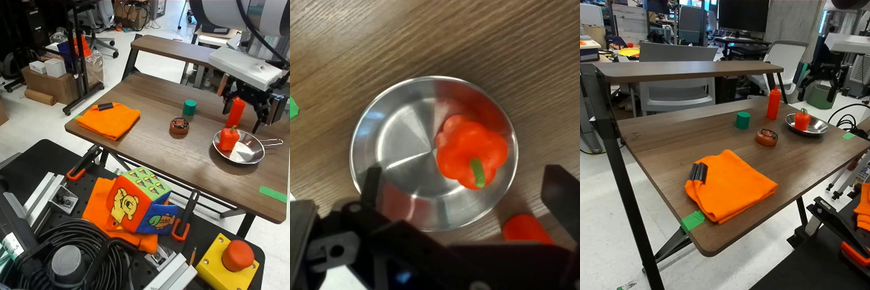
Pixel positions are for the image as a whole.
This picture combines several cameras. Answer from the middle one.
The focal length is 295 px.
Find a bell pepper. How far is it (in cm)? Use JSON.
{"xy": [469, 149], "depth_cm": 20.8}
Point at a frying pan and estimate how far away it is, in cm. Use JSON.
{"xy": [404, 151], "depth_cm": 27.1}
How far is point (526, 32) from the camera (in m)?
0.23
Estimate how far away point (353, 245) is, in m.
0.11
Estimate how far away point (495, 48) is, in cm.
23.8
